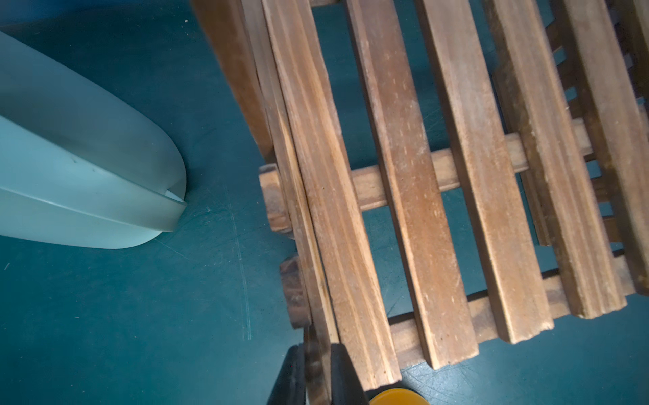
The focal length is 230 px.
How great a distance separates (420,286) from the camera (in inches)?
3.99

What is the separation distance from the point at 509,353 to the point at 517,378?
2.7 centimetres

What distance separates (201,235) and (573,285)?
0.277 metres

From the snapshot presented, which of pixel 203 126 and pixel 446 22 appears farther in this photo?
pixel 203 126

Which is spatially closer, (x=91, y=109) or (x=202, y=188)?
(x=91, y=109)

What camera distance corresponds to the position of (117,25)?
0.245m

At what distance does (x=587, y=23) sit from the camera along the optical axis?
0.376 ft

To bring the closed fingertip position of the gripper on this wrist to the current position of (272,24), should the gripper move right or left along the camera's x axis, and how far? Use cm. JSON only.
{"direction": "left", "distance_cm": 2.1}

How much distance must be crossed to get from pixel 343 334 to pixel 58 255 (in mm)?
298

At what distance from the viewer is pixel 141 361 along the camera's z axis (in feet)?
0.737

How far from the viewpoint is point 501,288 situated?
10.4 centimetres

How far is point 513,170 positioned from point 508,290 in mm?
53

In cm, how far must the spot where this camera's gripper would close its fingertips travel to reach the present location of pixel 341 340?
0.9

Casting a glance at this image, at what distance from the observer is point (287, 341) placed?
0.779 ft

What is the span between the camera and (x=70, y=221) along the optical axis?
14.5 cm

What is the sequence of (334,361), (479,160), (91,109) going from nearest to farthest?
1. (334,361)
2. (479,160)
3. (91,109)

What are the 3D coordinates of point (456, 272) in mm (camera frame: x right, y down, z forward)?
(62, 26, 104)

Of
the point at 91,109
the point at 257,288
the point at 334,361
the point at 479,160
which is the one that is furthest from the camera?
the point at 257,288

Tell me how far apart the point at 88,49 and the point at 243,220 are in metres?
0.238

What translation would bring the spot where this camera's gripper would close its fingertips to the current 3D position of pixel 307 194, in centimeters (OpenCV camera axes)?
(-0.6, -5.8, 0.1)

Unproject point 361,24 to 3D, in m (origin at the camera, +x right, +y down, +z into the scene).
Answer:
(0.019, -0.081, 0.104)

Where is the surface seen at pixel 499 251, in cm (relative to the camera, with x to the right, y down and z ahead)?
(8.2, 1.7, 10.5)

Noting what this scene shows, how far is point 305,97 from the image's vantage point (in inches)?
3.85

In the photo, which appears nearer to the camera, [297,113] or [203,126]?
[297,113]

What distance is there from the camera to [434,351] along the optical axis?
0.330 feet

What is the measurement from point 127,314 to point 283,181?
0.801ft

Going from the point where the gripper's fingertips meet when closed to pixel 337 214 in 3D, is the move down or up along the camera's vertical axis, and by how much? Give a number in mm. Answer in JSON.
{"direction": "up", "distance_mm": 50}
